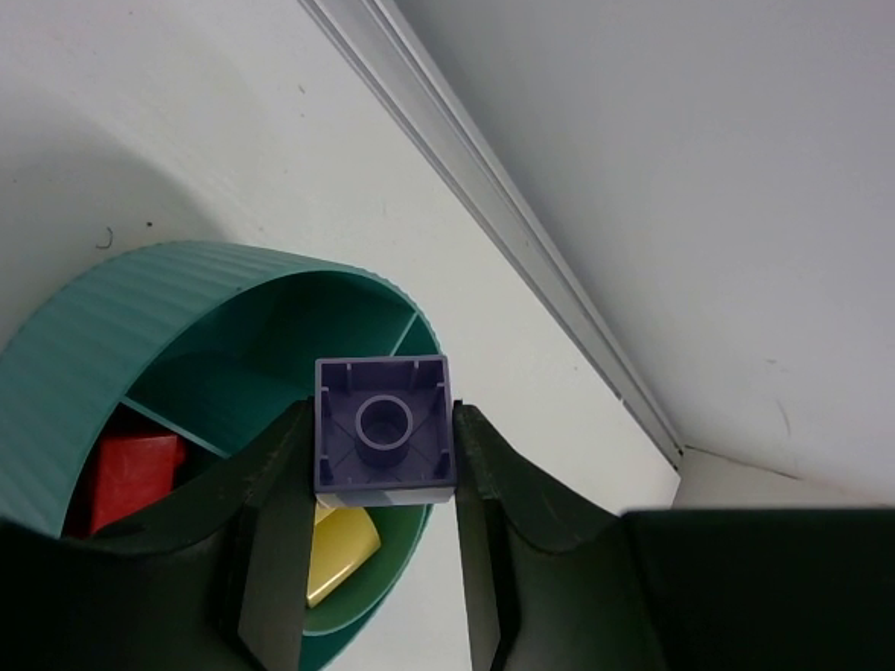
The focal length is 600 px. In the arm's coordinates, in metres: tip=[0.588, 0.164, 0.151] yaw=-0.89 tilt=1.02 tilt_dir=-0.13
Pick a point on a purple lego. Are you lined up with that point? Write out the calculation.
Purple lego: at (385, 452)
Spot straight below the gripper: (386, 414)
Gap right in the picture ~ -0.015 m
Gap up in the picture ~ -0.001 m
Picture right, in the arm's axes = (cos(yaw), sin(yaw)) = (cos(-0.89), sin(-0.89)) = (0.629, -0.777)
Picture up, in the arm's axes = (-sin(yaw), cos(yaw)) = (0.777, 0.629)
Move = gap right * picture right + gap up * picture up = -0.015 * (0.629, -0.777) + (-0.001) * (0.777, 0.629) = (-0.010, 0.011) m
Target = tip + move = (0.588, 0.164) + (-0.010, 0.011) = (0.578, 0.175) m
Distance to move = sqrt((-0.010)**2 + 0.011**2) = 0.015 m
Lined up (within 0.02 m)? 0.015 < 0.02, so yes
